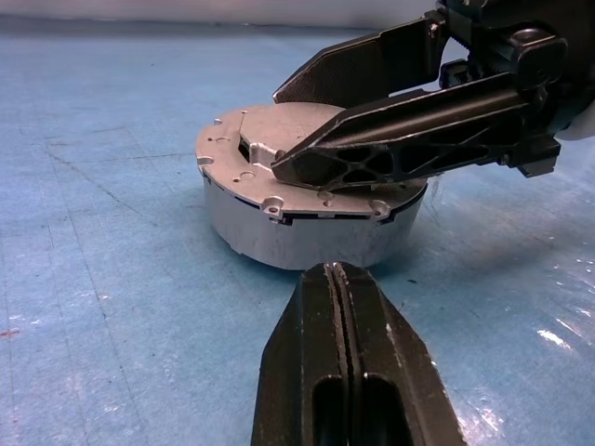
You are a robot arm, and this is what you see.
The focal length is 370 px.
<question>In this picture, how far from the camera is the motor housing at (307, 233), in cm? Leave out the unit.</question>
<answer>12.6</answer>
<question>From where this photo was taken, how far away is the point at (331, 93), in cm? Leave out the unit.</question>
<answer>15.8</answer>
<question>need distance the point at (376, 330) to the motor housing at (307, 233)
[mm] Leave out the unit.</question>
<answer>62</answer>
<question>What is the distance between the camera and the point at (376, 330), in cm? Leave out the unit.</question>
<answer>6.8</answer>
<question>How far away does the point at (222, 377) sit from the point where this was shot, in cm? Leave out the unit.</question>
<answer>10.9</answer>
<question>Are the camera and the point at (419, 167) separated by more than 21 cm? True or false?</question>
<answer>False.</answer>
